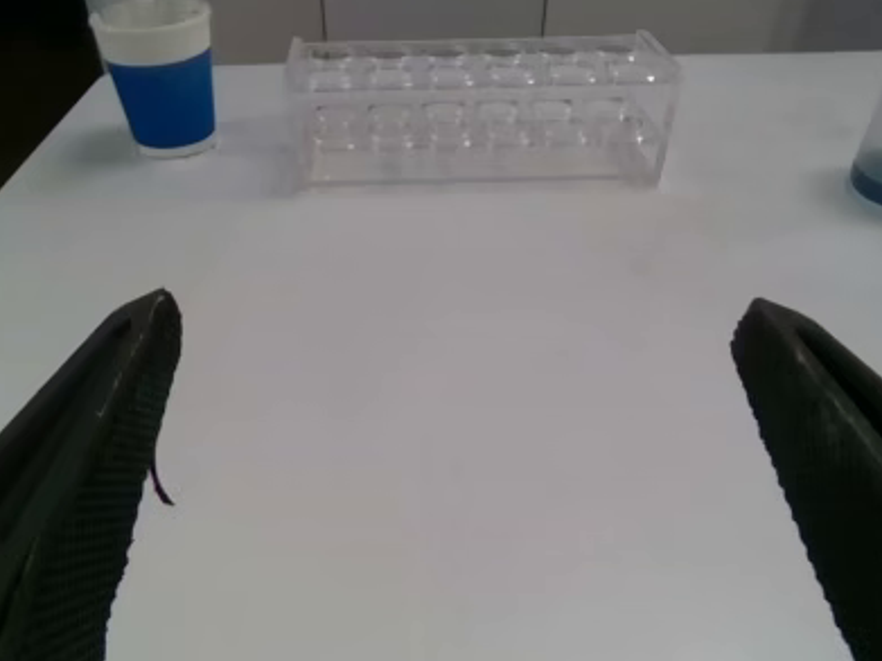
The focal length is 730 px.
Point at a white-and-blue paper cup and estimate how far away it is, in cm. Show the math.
Position in the image: (154, 53)
Endpoints: (114, 80), (211, 74)
Size in the image = sqrt((211 - 114)**2 + (80 - 74)**2) = 97 px
True size ~ 6.3 cm
Depth = focal length * true size / size in the image = 730 * 6.3 / 97 = 47.4 cm
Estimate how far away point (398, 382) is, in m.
0.33
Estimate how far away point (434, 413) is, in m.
0.32
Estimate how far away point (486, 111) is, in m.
0.45
